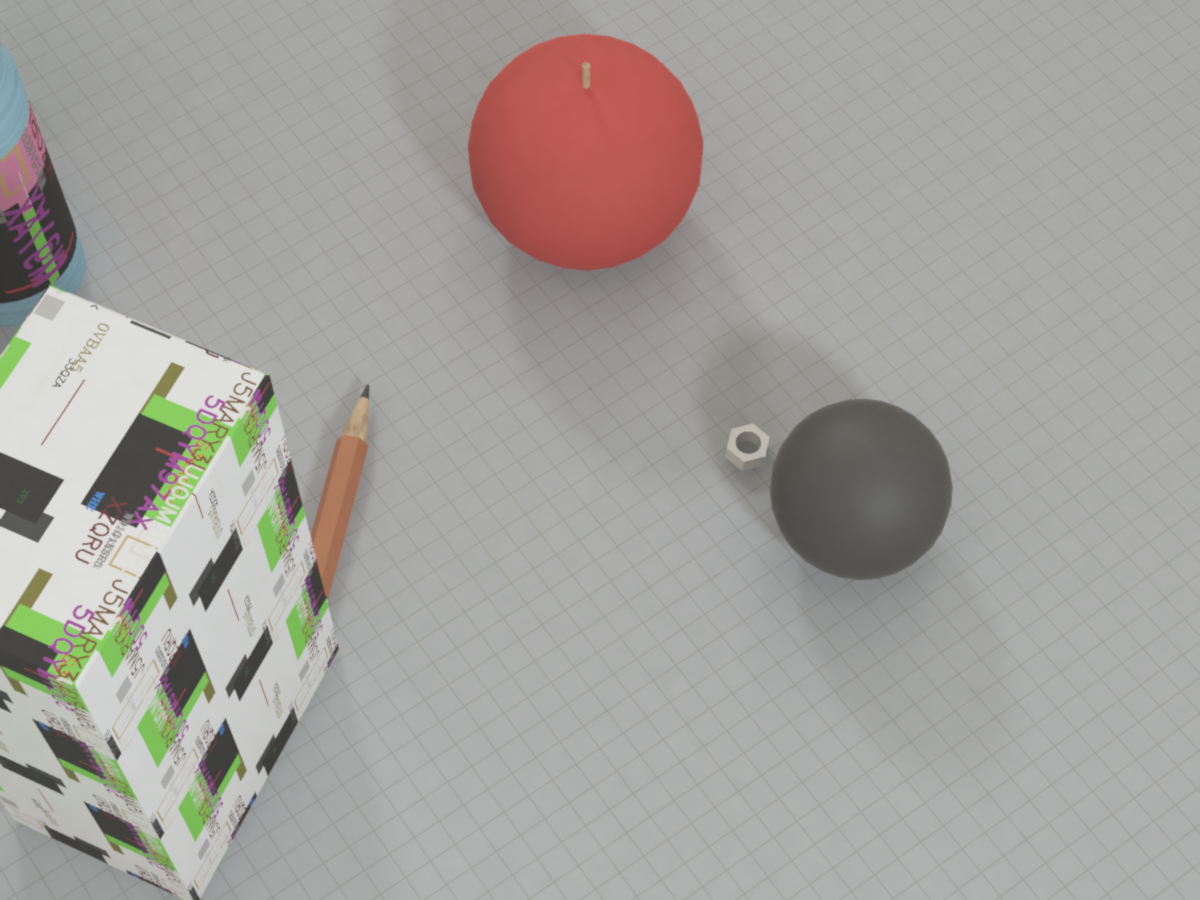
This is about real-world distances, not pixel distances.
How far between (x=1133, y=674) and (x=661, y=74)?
9.66 inches

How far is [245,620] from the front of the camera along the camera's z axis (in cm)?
57.7

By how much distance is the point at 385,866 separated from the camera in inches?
25.23

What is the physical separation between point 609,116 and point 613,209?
30mm

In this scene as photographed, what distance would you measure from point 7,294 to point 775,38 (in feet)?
0.96

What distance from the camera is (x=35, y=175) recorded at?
2.228 ft

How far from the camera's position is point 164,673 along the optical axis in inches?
21.02

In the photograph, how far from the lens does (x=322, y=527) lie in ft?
2.24

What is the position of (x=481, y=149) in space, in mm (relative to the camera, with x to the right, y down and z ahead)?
(-39, -98, 701)

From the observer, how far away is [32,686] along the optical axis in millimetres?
500

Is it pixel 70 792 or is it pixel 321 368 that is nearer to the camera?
pixel 70 792

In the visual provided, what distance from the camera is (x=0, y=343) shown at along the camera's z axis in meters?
0.73

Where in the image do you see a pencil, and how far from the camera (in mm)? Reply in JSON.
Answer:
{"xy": [340, 492], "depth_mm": 689}

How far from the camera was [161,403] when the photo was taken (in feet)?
1.70

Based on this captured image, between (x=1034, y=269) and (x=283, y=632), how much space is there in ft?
0.98

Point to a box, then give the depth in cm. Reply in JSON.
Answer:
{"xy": [146, 591], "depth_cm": 50.2}

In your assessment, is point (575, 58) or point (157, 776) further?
point (575, 58)

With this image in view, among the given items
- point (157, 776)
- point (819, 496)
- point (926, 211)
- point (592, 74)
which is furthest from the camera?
point (926, 211)

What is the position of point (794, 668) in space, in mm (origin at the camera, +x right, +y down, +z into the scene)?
(61, 69, 672)
